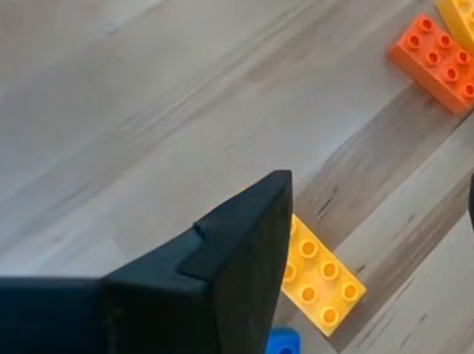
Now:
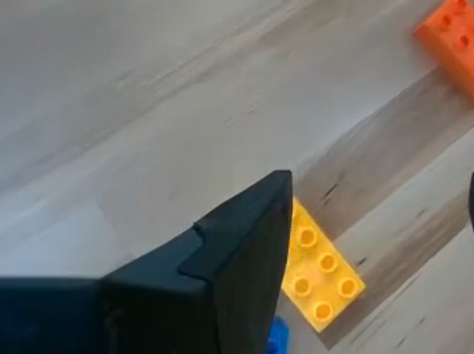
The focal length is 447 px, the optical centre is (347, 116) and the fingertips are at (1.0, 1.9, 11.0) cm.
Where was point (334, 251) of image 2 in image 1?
[335, 259]
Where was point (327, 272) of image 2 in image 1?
[330, 279]
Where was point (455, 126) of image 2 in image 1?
[435, 135]
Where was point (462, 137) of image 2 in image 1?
[442, 144]
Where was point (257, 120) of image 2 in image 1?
[253, 146]
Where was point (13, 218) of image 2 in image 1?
[35, 260]
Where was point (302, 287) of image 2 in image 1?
[309, 295]
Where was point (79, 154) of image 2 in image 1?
[93, 195]
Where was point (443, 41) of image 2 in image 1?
[414, 59]
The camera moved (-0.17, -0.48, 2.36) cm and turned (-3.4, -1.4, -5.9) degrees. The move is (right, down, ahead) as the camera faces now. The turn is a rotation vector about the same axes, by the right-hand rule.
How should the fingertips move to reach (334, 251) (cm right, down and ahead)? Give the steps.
Match in image 1: (335, 259)
Lens distortion: small
Without the rotation = (335, 259) rotated by (3.4, 1.4, 5.9) degrees = (333, 229)
Disparity in y = 229 - 251 = -22 px
Pixels from centre = 229 - 116 = 113 px
Depth = (focal length * move down - pixels from centre * move ahead) / disparity = (447 * (-0.48) - 113 * 2.36) / (-22) = (-214.56 - 266.68) / (-22) = -481.24 / (-22) = 21.9 cm
Right of the camera = (x - centre x) * depth / focal length = (334 - 347) * 21.9 / 447 = -0.6 cm
Down from the camera = (y - centre y) * depth / focal length = (251 - 116) * 21.9 / 447 = 6.6 cm
Offset = (right, down, depth) - fingertips = (-0.6, 6.6, 21.9) - (1.0, 1.9, 11.0) = (-1.6, 4.7, 10.9) cm
Is that point where the fingertips would close? no
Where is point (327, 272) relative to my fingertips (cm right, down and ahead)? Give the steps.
Match in image 1: (330, 279)
Lens distortion: small
Without the rotation = (330, 279) rotated by (3.4, 1.4, 5.9) degrees = (326, 247)
Disparity in y = 247 - 272 = -25 px
Pixels from centre = 247 - 116 = 131 px
Depth = (focal length * move down - pixels from centre * move ahead) / disparity = (447 * (-0.48) - 131 * 2.36) / (-25) = (-214.56 - 309.16) / (-25) = -523.72 / (-25) = 20.9 cm
Right of the camera = (x - centre x) * depth / focal length = (327 - 347) * 20.9 / 447 = -0.9 cm
Down from the camera = (y - centre y) * depth / focal length = (272 - 116) * 20.9 / 447 = 7.3 cm
Offset = (right, down, depth) - fingertips = (-0.9, 7.3, 20.9) - (1.0, 1.9, 11.0) = (-1.9, 5.4, 9.9) cm
Is that point where the fingertips would close? no
